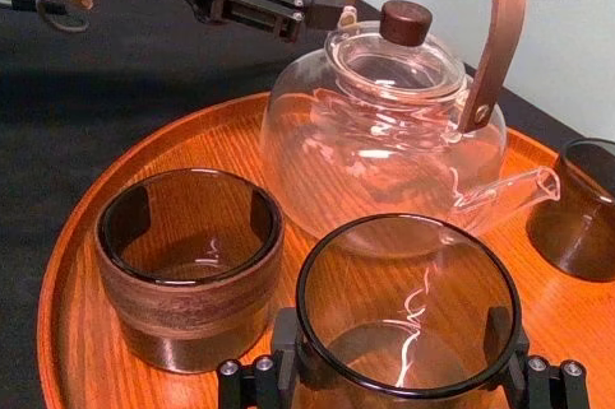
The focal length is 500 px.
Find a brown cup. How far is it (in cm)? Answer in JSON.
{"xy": [190, 238], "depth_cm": 23.9}
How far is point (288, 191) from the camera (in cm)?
26.7
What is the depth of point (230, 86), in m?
0.412
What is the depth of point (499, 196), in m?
0.243
